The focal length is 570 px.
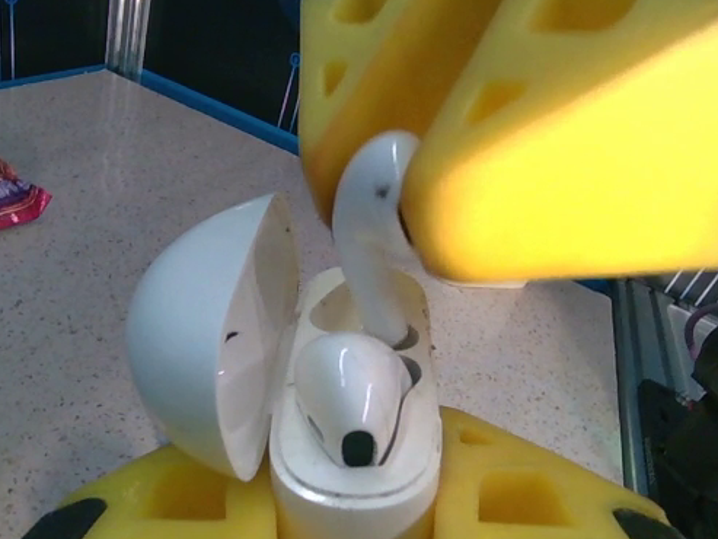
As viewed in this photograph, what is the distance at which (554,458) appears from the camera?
0.07 metres

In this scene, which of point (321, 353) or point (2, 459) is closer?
point (321, 353)

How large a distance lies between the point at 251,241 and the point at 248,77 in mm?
753

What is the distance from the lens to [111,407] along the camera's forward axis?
332 millimetres

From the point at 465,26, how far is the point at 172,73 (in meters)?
0.81

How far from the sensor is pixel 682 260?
0.203ft

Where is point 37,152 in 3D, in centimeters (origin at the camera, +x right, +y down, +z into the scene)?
(-30.8, -11.2, 52.7)

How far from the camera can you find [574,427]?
44.0 centimetres

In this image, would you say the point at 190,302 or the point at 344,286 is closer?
the point at 190,302

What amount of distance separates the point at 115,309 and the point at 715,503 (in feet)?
1.42

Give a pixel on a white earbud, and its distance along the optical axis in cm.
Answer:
[372, 216], 6.3 cm

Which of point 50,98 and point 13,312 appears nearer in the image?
point 13,312

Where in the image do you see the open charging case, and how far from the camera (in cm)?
[353,478], 6.0 cm

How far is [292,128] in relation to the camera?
0.77 m

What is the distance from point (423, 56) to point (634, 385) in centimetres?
50.4

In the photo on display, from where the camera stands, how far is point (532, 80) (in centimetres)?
5.3

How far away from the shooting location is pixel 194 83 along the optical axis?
0.80 m

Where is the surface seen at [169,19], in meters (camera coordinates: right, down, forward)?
(-0.264, -0.348, 0.764)

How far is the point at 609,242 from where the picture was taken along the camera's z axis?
5.9cm
